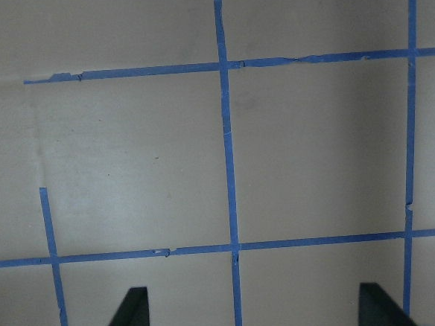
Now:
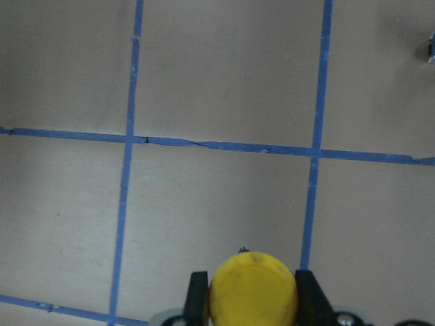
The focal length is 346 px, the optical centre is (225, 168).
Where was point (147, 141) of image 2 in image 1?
[243, 64]
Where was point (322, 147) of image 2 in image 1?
[417, 46]
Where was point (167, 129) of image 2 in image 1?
[263, 49]
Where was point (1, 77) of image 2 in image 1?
[54, 14]
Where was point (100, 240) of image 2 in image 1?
[208, 174]
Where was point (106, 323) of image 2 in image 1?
[230, 252]
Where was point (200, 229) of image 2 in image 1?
[310, 144]
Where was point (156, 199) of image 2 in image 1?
[261, 122]
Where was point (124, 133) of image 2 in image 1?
[217, 60]
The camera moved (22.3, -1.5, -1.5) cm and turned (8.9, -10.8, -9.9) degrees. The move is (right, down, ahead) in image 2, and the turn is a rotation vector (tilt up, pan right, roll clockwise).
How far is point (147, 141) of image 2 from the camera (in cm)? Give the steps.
Match in image 1: (243, 64)
Lens distortion: small
With the camera's turn undone = (243, 64) rotated by (-8.9, 10.8, 9.9) degrees = (321, 128)
Parallax in x = 321 - 147 = 174 px
Pixels from centre = 321 - 225 = 96 px
Depth = (focal length * move right - pixels from centre * move ahead) / parallax = (346 * 22.3 - 96 * (-1.5)) / 174 = (7715.8 - (-144)) / 174 = 7859.8 / 174 = 45.2 cm
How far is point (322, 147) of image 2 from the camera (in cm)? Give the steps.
Match in image 1: (417, 46)
Lens distortion: small
With the camera's turn undone = (417, 46) rotated by (-8.9, 10.8, 9.9) degrees = (520, 135)
Parallax in x = 520 - 322 = 198 px
Pixels from centre = 520 - 225 = 295 px
Depth = (focal length * move right - pixels from centre * move ahead) / parallax = (346 * 22.3 - 295 * (-1.5)) / 198 = (7715.8 - (-442.5)) / 198 = 8158.3 / 198 = 41.2 cm
